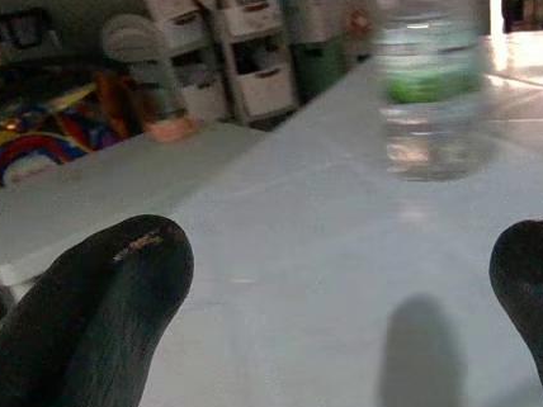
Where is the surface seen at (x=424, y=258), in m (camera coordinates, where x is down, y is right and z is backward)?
(0.026, 0.073, -0.241)

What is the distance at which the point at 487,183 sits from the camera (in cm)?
30.1

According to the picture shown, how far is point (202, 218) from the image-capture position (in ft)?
1.10

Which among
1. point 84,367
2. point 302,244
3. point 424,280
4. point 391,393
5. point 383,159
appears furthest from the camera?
point 383,159

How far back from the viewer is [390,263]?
0.800 feet

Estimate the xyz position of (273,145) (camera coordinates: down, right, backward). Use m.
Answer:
(-0.050, 0.002, -0.449)

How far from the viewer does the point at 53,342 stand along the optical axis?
64 millimetres

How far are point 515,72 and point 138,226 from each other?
530 mm

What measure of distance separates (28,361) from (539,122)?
399 millimetres

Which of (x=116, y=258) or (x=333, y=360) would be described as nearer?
(x=116, y=258)

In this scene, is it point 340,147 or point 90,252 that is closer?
point 90,252

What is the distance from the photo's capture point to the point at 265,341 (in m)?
0.21

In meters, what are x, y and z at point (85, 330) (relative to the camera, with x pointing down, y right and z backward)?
(0.016, -0.023, -0.066)

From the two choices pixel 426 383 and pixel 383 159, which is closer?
pixel 426 383

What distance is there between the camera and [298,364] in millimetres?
194

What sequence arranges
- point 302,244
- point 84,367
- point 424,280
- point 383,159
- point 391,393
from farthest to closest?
point 383,159 > point 302,244 > point 424,280 > point 391,393 > point 84,367

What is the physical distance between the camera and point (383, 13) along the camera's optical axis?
0.28m

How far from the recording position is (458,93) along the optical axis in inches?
11.25

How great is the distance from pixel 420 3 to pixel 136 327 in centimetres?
24.5

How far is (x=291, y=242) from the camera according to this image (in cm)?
28.3

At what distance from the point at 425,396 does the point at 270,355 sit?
0.06 meters

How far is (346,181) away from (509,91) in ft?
0.74
